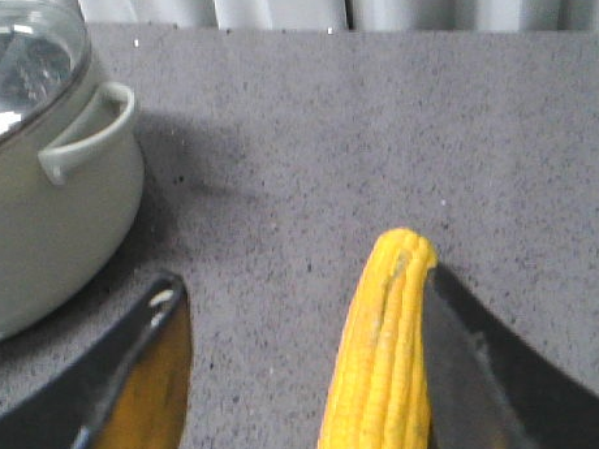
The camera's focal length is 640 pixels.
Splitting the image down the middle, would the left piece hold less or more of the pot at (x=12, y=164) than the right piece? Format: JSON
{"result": "more"}
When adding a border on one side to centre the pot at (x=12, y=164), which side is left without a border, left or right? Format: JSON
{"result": "right"}
